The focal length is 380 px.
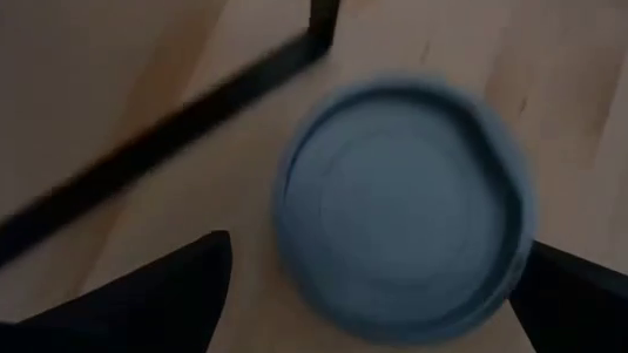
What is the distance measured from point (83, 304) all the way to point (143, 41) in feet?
0.30

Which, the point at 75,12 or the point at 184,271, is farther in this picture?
the point at 75,12

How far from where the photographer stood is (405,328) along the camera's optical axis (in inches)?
3.46

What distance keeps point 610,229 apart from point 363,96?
0.354ft

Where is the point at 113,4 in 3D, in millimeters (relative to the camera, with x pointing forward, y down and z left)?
(128, -56, 65)

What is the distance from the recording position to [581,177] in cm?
13.2

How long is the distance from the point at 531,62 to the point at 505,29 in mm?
15

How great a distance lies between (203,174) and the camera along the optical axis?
12.3cm

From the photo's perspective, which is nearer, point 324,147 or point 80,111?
point 324,147

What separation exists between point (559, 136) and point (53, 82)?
17.2 centimetres

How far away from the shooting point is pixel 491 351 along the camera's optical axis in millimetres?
121

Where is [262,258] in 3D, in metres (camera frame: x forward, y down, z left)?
(0.120, 0.026, 0.016)

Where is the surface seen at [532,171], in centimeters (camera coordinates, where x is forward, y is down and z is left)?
(13.1, -0.2, -7.8)

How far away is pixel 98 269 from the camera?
117 millimetres

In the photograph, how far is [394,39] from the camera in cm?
13.4

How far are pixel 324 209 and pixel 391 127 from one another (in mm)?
27

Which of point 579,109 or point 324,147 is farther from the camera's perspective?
point 579,109

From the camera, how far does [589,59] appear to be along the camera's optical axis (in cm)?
13.8

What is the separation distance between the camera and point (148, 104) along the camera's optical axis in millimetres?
124

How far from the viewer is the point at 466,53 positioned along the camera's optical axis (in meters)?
0.14

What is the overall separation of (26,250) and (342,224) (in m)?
0.10
